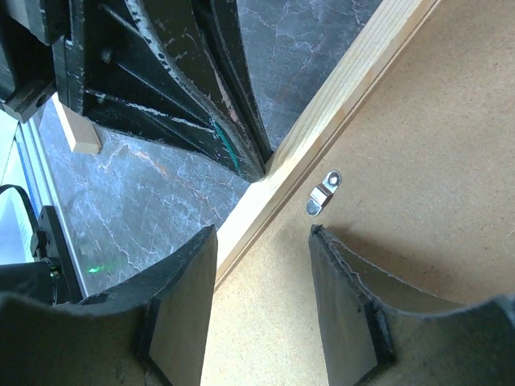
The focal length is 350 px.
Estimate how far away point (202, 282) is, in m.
0.11
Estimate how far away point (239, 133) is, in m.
0.14
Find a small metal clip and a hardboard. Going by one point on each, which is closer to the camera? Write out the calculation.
Small metal clip: pixel (322, 193), depth ≈ 15.2 cm
Hardboard: pixel (468, 156), depth ≈ 11.7 cm
Comparison: 11.7 < 15.2
Answer: hardboard
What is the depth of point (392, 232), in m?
0.13
